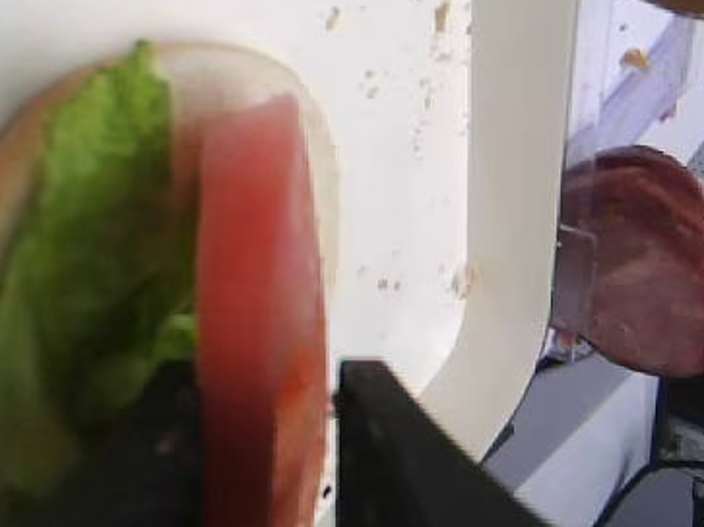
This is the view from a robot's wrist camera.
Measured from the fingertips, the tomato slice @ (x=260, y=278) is 1.0 in away.
